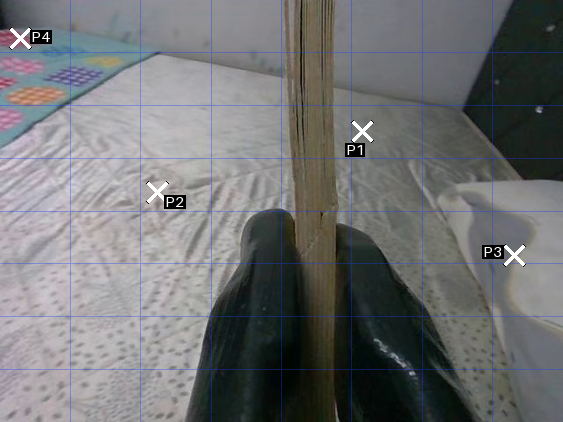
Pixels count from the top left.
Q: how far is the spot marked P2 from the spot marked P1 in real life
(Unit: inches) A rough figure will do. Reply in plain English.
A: From the spot marked P1 to the spot marked P2 it is 26in.
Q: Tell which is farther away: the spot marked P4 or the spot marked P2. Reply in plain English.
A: Between the spot marked P4 and the spot marked P2, the one lying at greater depth is the spot marked P4.
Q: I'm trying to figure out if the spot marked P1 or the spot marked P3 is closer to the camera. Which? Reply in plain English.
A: Measured from the camera, the closer of the spot marked P1 and the spot marked P3 is the spot marked P3.
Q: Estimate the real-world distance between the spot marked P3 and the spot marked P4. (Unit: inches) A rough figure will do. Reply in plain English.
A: Taking depth into account, the spot marked P3 and the spot marked P4 are 63in apart.
